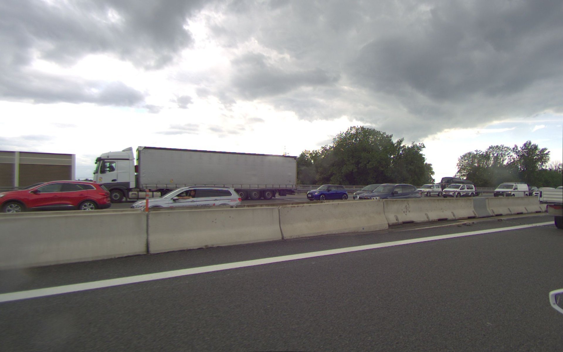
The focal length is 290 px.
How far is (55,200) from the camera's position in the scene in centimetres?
1301

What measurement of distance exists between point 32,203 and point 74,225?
10.5 meters

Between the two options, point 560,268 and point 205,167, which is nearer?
point 560,268

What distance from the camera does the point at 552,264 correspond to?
17.5ft

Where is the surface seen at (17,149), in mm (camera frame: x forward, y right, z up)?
(25297, -23346, 2392)

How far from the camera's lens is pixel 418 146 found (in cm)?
7586

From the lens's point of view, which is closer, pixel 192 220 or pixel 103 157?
pixel 192 220

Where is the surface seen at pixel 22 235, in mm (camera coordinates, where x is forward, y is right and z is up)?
(4864, -4397, -931)

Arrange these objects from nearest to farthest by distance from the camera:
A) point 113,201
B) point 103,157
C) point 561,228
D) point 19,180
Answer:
point 561,228, point 113,201, point 103,157, point 19,180

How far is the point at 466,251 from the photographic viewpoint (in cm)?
629

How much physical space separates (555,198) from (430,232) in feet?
11.5

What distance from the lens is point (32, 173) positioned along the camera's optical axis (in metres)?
25.8

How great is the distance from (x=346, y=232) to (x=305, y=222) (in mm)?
1293

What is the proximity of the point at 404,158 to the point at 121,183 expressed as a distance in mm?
67145

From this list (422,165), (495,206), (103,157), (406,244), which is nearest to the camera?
(406,244)

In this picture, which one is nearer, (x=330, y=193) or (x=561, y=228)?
(x=561, y=228)

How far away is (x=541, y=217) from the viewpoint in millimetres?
9153

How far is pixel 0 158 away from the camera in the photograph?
2488cm

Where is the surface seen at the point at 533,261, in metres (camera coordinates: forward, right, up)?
(5.52, 4.77, -1.53)

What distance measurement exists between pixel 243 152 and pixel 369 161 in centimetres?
5615

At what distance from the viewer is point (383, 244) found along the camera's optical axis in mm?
6808

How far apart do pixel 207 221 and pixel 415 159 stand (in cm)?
7249

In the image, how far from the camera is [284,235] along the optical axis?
738 centimetres
